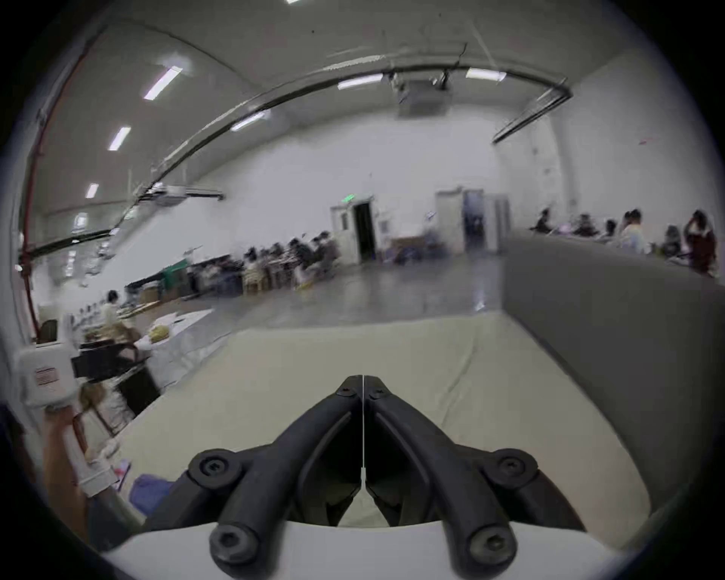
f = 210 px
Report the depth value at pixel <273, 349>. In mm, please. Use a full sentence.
Along the camera's viewing axis, pixel <273, 349> is 1238 mm out.
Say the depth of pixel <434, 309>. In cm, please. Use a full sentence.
Looking through the camera, pixel <434, 309> is about 272.3 cm away.
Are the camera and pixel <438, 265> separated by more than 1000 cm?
no
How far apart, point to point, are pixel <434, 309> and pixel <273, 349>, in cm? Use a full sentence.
The estimated distance from pixel <273, 349> to pixel <434, 309> is 211.6 cm.
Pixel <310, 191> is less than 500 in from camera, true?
yes
